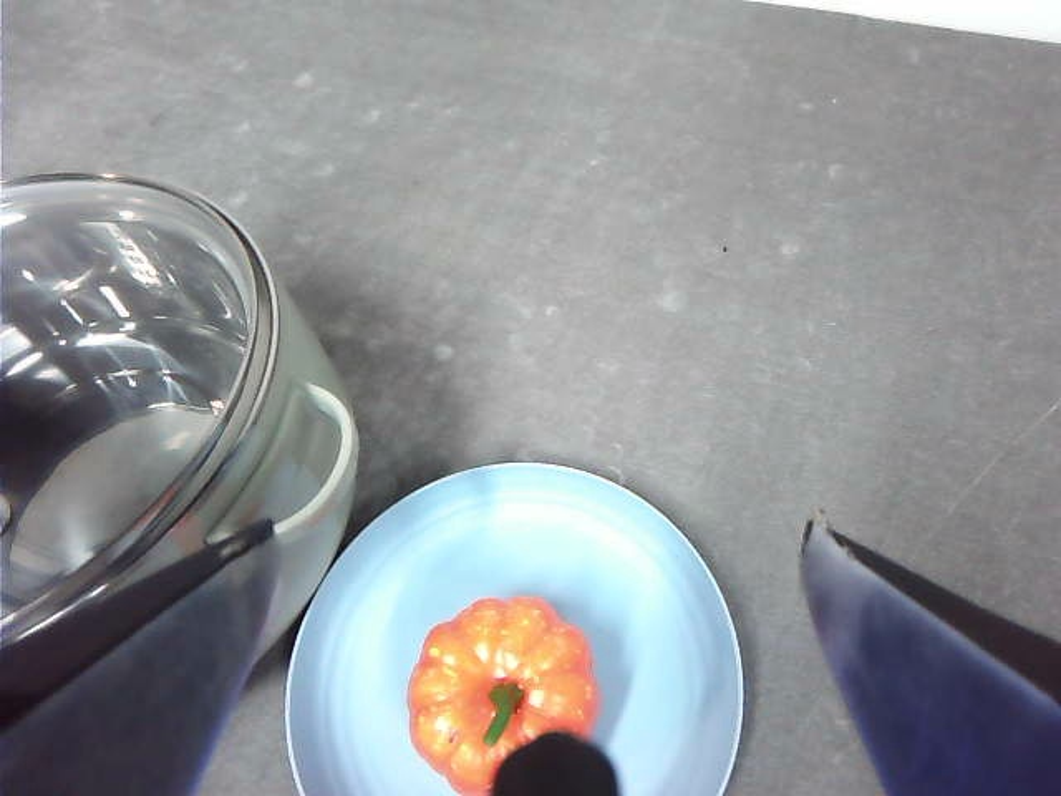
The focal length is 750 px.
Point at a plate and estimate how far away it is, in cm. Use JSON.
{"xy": [662, 614], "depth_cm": 35.7}
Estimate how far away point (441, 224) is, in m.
0.51
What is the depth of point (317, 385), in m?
0.31
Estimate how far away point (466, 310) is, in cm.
47.1
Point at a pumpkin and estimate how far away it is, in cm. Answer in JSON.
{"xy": [496, 665], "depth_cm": 29.8}
